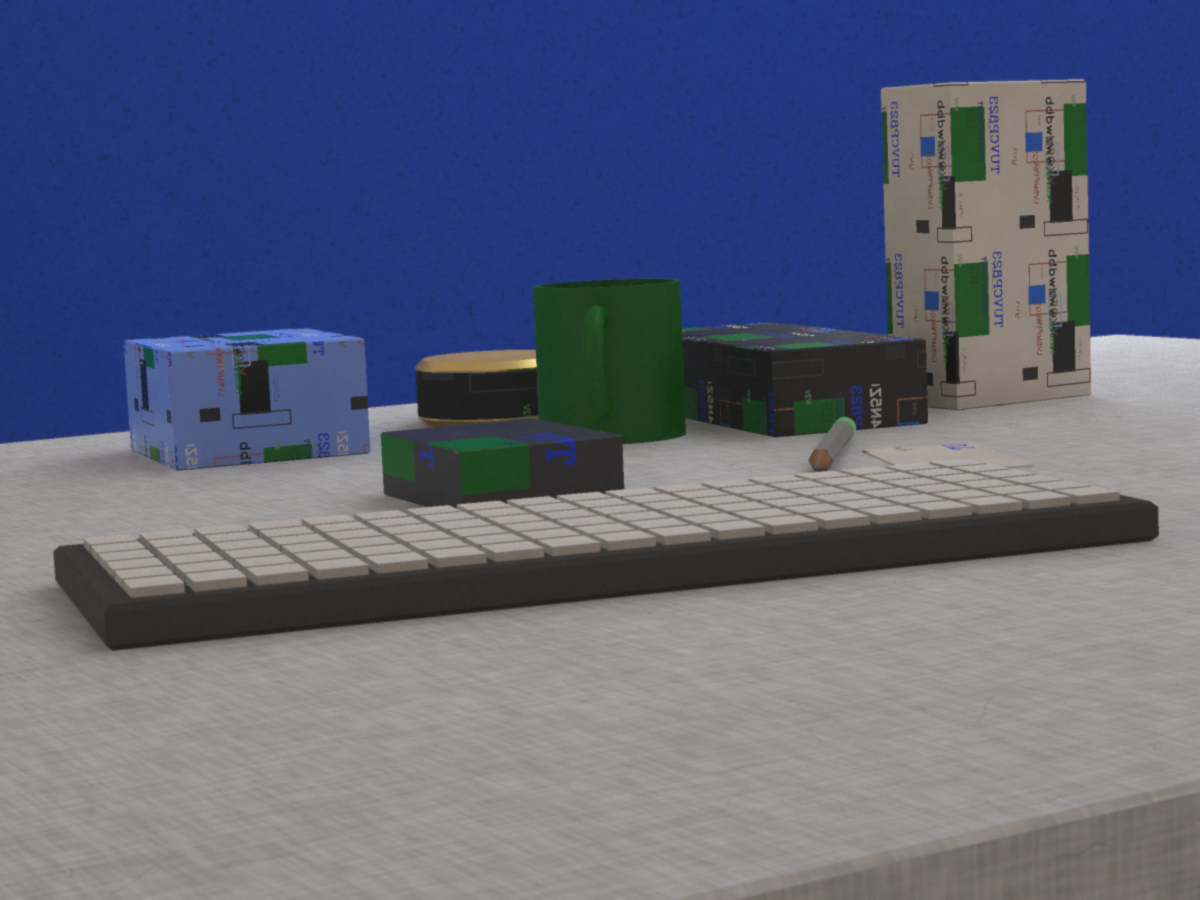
Work out whether the spot at pixel <945, 891> or the spot at pixel <690, 99> is the more distant one. Answer in a sentence. The spot at pixel <690, 99> sits farther back.
Work out whether the pencil at <832, 444> or the spot at pixel <913, 153> is the more distant one. Answer in a sentence. The spot at pixel <913, 153> sits farther back.
Work out whether the spot at pixel <649, 448> or the spot at pixel <552, 515> is the more distant one. Answer in a sentence. The spot at pixel <649, 448> sits farther back.
Can you tell how far the box at <802, 378> is from the camera? Tell me briefly. Somewhere near 1.169 m.
Give the 3D distance separating the spot at pixel <649, 448> and the pencil at <832, 444>. Tell me briefly. Just about 0.121 m.
